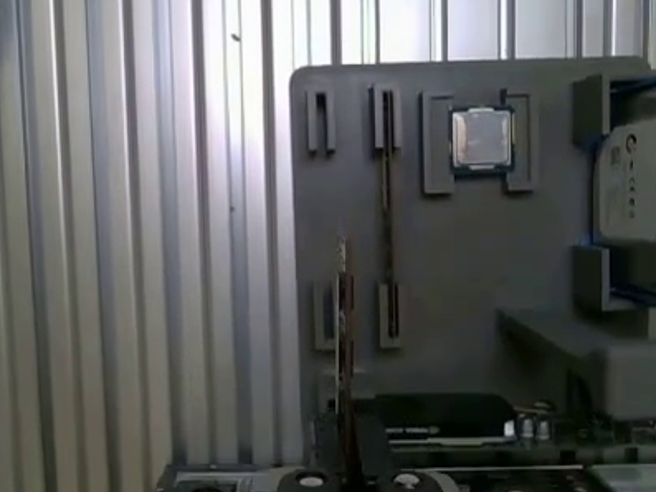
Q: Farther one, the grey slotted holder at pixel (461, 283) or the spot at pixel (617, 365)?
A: Farther: the grey slotted holder at pixel (461, 283)
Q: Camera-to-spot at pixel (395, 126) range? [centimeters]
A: 35.1 cm from the camera.
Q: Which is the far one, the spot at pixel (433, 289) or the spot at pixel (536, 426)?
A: The spot at pixel (433, 289) is the farther one.
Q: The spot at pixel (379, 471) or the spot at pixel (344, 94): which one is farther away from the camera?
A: The spot at pixel (344, 94) lies farther out.
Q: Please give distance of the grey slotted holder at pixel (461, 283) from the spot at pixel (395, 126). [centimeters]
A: Approximately 9.9 cm.
